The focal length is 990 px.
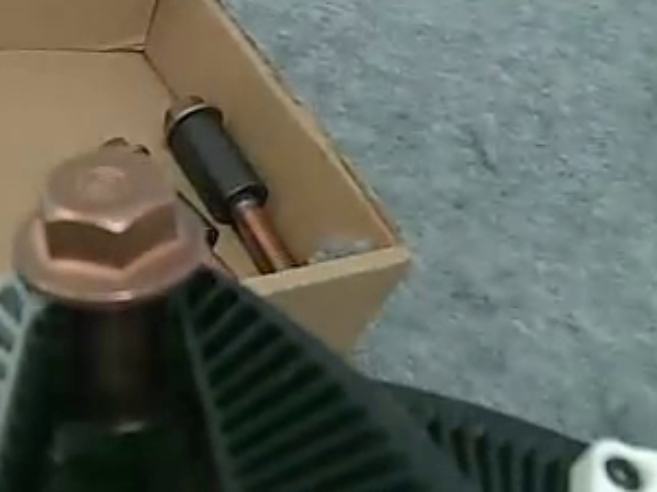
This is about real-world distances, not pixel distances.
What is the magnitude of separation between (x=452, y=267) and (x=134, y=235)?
24.0 cm

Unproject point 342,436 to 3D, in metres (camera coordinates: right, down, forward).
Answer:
(0.001, 0.016, 0.087)

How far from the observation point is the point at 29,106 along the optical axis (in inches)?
12.30

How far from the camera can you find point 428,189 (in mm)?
363

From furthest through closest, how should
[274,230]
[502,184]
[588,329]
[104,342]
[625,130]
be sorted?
[625,130] → [502,184] → [588,329] → [274,230] → [104,342]

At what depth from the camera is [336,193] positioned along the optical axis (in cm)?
28.8

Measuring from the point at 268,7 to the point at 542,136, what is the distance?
0.127m

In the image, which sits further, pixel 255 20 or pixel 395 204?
pixel 255 20

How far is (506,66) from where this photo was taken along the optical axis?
17.95 inches

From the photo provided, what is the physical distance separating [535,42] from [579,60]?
0.072 feet

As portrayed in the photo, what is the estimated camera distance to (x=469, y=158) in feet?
1.270

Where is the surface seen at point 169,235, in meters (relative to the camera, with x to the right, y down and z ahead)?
(-0.017, -0.001, 0.107)

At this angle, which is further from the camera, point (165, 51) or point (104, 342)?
point (165, 51)

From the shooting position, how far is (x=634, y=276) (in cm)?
36.6

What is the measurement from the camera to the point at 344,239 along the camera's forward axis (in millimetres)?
285

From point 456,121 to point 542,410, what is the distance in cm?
14.3

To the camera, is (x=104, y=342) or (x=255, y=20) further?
(x=255, y=20)

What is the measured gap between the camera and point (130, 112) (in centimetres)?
33.1

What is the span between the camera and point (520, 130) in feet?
1.372

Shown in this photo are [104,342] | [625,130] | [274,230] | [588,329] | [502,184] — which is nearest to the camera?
[104,342]

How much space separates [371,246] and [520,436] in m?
0.144

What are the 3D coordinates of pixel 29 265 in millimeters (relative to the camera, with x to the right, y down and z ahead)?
(-33, 2, 107)
